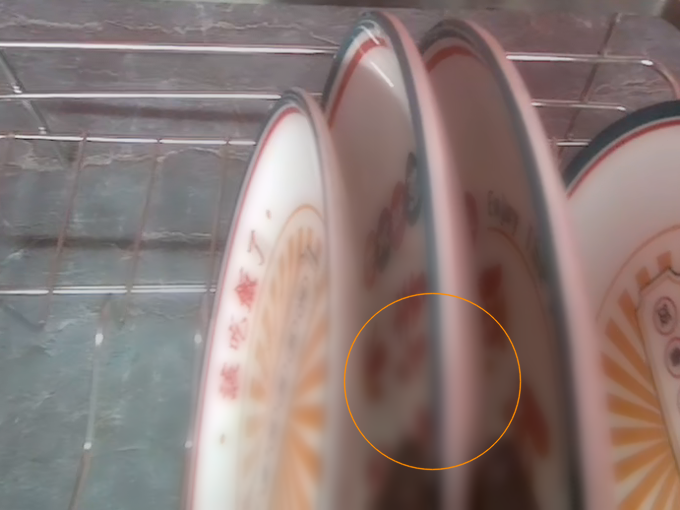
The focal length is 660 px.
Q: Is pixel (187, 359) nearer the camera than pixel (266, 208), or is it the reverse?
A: pixel (266, 208)
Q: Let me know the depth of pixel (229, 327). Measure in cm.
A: 27.7
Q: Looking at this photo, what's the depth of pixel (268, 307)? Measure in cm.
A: 24.3
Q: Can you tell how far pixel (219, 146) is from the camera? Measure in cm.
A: 33.3
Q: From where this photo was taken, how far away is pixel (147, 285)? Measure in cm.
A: 31.8
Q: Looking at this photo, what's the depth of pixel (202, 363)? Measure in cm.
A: 29.2
